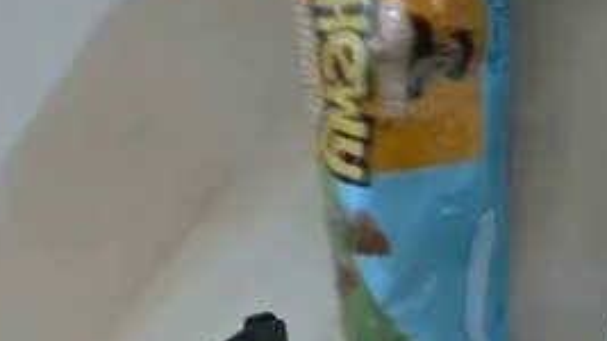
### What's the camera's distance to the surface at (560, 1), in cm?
11.4 cm.

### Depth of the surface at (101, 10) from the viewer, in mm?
140 mm.

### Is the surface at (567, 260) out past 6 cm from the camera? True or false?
True.

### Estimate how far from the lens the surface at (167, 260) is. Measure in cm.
15.5 cm.

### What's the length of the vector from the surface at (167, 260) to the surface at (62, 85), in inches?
1.5 in.

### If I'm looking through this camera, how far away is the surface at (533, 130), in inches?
4.8 in.

